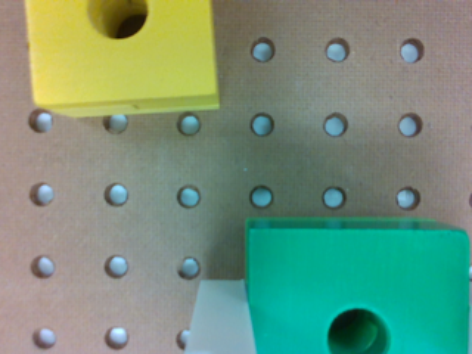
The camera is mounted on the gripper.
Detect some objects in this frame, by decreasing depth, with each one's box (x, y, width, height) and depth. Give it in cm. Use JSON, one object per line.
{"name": "green block", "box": [246, 218, 223, 136], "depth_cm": 12.5}
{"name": "yellow block", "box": [25, 0, 195, 117], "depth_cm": 12.4}

